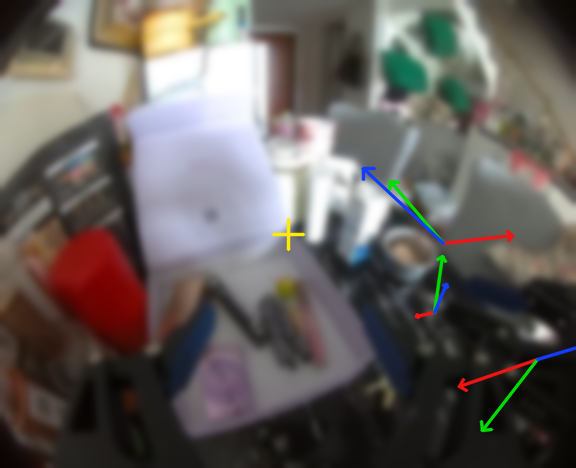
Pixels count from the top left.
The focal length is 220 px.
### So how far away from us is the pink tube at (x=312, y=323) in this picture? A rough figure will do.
26 cm.

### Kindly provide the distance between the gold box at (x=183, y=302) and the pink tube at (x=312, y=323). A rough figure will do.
16 cm.

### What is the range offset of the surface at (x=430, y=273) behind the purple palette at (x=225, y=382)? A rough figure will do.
15 cm.

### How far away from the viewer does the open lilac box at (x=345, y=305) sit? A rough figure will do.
24 cm.

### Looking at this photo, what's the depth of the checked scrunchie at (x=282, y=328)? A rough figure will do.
25 cm.

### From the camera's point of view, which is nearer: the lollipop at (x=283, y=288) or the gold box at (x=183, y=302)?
The gold box.

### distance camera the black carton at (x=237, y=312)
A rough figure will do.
26 cm.

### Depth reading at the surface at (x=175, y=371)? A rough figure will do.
6 cm.

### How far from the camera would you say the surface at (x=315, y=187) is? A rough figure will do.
33 cm.

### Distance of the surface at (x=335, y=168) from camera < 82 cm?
Yes.

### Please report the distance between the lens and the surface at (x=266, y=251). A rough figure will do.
35 cm.

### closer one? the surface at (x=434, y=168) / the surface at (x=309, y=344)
The surface at (x=309, y=344).

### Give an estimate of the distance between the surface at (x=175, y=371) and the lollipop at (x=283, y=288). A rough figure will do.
23 cm.

